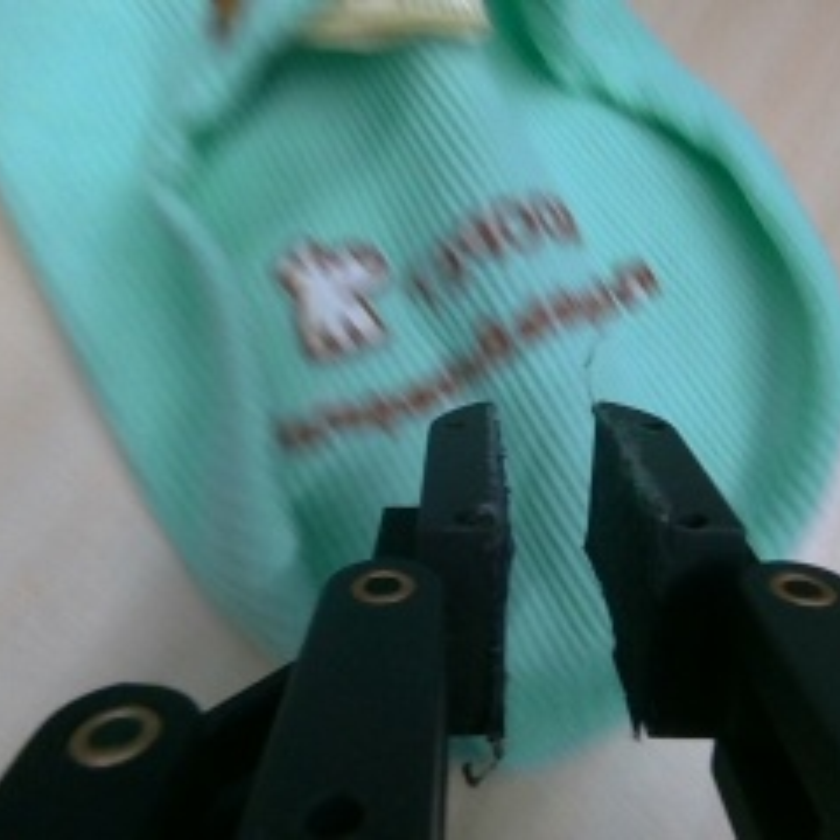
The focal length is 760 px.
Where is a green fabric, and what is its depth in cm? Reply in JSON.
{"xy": [187, 152], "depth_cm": 12.7}
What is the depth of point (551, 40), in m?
0.15
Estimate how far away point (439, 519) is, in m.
0.08
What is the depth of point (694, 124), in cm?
14.8
